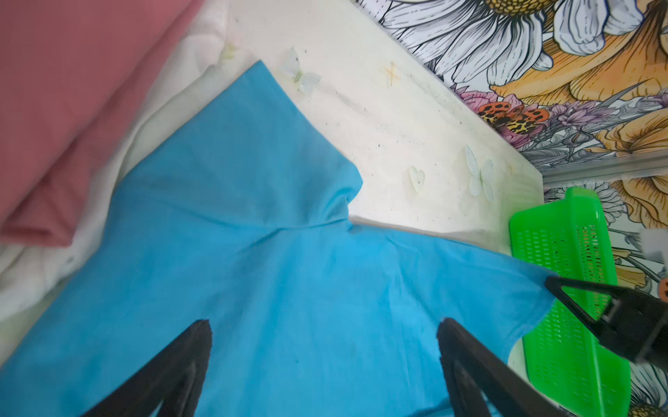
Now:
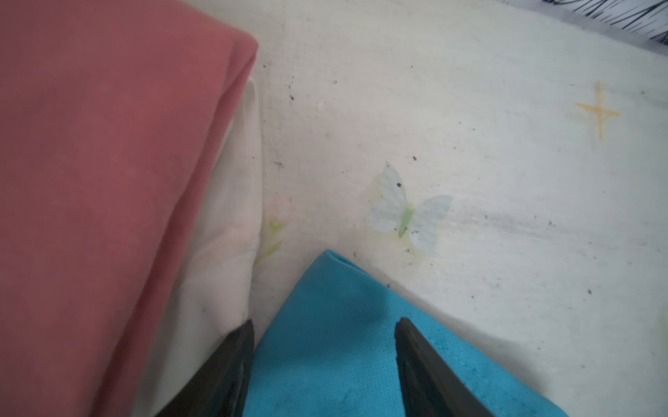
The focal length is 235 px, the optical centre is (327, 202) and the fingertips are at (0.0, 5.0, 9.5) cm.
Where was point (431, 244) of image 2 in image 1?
[309, 92]
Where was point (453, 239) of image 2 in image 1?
[320, 96]
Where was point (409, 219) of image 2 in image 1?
[300, 77]
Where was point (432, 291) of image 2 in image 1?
[308, 113]
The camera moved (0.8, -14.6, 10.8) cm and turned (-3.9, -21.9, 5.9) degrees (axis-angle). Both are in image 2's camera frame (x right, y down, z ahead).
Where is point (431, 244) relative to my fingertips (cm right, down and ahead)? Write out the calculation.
Same point in image 1: (309, 92)
Lens distortion: small, but non-square pixels can throw off triangulation
Depth by eye ≈ 11.9 cm
Right of the camera = (x - centre x) · depth / focal length = (431 - 327) · 11.9 / 235 = 5.3 cm
Down from the camera = (y - centre y) · depth / focal length = (244 - 202) · 11.9 / 235 = 2.1 cm
From the fingertips = (right, down, depth) - fingertips = (5.3, 2.1, 11.9) - (0.0, 5.0, 9.5) = (5.3, -2.9, 2.4) cm
Between the fingers? no
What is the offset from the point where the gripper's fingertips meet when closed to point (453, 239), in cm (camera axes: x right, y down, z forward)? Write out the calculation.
Same point in image 1: (320, 96)
Lens distortion: small, but non-square pixels can throw off triangulation
Depth by eye ≈ 12.2 cm
Right of the camera = (x - centre x) · depth / focal length = (453 - 327) · 12.2 / 235 = 6.5 cm
Down from the camera = (y - centre y) · depth / focal length = (239 - 202) · 12.2 / 235 = 1.9 cm
From the fingertips = (right, down, depth) - fingertips = (6.5, 1.9, 12.2) - (0.0, 5.0, 9.5) = (6.5, -3.1, 2.7) cm
Between the fingers? no
